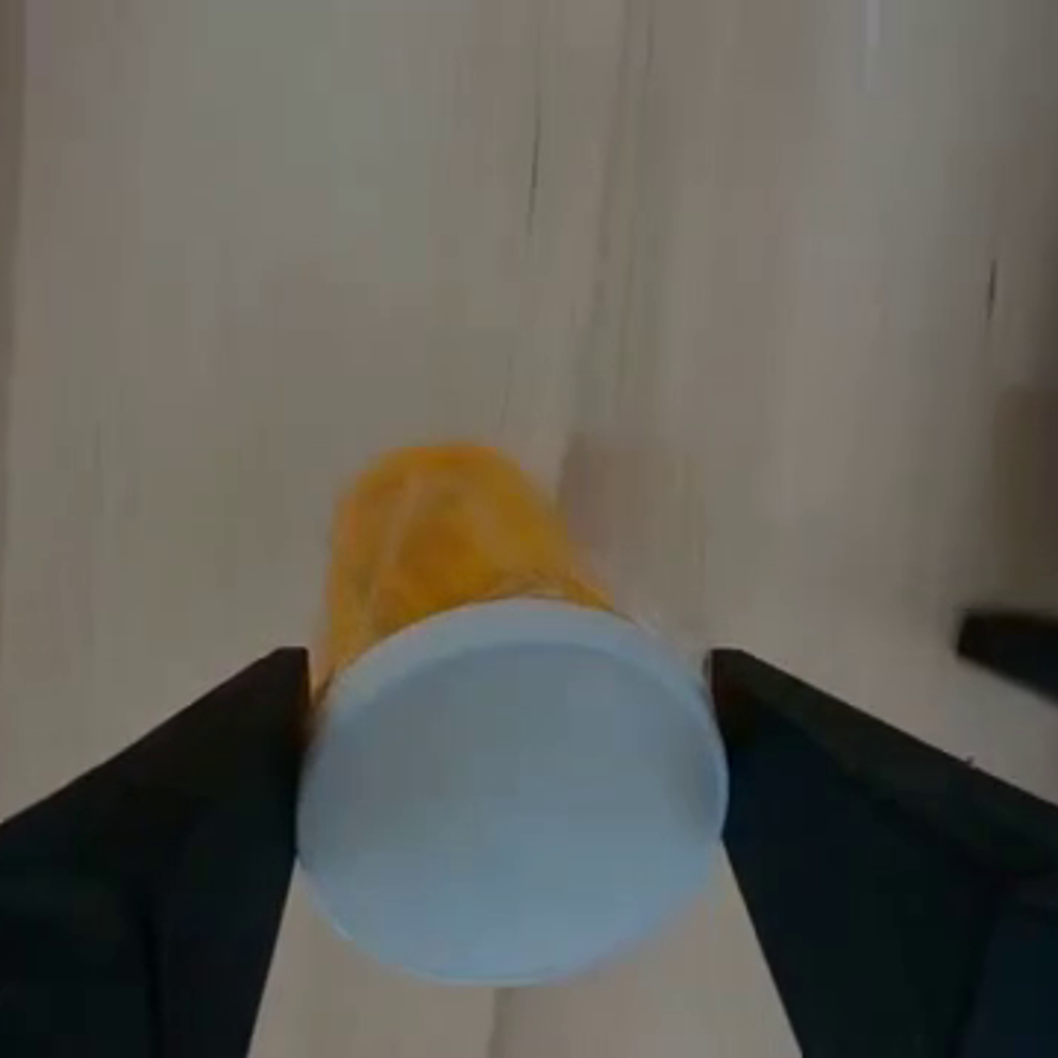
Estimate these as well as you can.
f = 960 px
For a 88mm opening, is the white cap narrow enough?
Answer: yes
